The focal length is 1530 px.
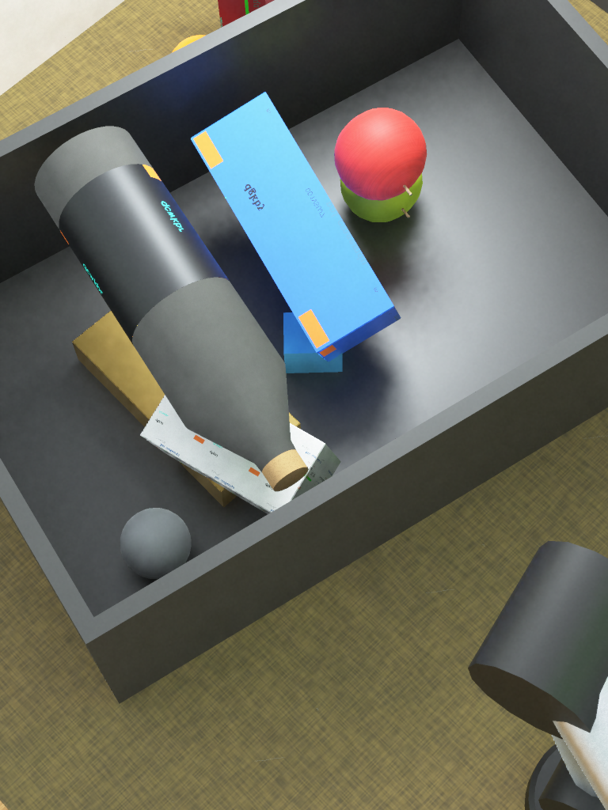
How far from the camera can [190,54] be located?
1.25m

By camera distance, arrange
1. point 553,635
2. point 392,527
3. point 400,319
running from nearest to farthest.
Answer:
point 553,635
point 392,527
point 400,319

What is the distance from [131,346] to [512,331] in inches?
12.94

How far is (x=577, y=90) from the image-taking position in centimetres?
129.7

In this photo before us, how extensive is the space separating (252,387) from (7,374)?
12.12 inches

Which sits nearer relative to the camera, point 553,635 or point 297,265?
point 553,635

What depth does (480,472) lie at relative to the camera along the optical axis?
4.064ft

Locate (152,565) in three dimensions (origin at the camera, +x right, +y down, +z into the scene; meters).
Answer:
(-0.119, 0.125, 1.194)

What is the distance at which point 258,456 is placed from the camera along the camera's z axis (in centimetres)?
110.7

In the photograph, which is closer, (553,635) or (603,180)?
(553,635)

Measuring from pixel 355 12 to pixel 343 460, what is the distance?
0.39m

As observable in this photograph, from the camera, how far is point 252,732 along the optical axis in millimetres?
1185

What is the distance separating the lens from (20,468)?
1.28 m

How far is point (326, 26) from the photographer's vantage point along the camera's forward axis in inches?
51.83

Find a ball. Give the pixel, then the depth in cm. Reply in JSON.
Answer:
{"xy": [155, 543], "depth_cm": 119.1}

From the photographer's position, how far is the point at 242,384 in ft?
3.60

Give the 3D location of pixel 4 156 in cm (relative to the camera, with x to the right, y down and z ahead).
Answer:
(-23.8, -19.8, 121.3)

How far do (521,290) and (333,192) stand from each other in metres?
0.19

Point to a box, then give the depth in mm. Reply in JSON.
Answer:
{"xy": [295, 228], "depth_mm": 1228}
